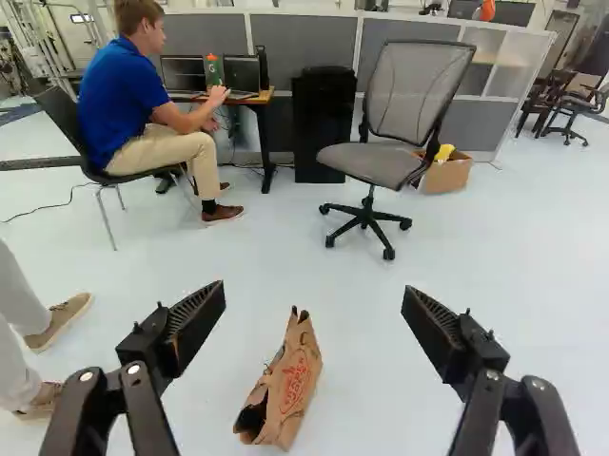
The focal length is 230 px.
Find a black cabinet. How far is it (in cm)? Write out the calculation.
Position in the image: (324, 123)
Edges: (324, 66), (324, 182)
Span in the image = 182 - 66 = 116 px
Actual span ≈ 88.5 cm
Distance from the camera = focal length * actual span / span in the image = 230 * 88.5 / 116 = 175.5 cm
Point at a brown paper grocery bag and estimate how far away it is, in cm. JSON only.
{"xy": [290, 384], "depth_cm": 70.4}
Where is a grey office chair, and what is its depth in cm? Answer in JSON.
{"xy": [391, 123], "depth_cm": 127.3}
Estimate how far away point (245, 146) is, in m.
2.330
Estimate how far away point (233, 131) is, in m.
2.218
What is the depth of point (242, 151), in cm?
235.4
